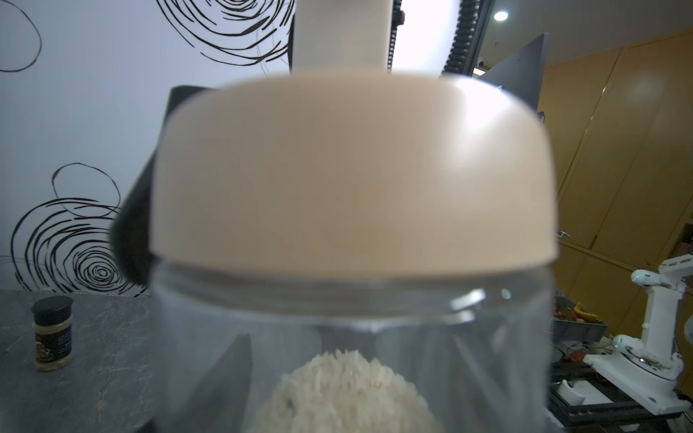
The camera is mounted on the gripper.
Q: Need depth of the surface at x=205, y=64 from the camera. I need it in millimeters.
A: approx. 520 mm
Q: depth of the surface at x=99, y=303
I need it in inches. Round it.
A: approx. 21 in
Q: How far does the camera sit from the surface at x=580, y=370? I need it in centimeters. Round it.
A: approx. 66 cm
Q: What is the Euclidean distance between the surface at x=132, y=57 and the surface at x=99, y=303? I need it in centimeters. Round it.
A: approx. 50 cm
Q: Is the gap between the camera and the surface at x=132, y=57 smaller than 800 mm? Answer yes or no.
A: yes
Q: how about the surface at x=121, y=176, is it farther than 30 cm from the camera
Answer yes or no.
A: yes
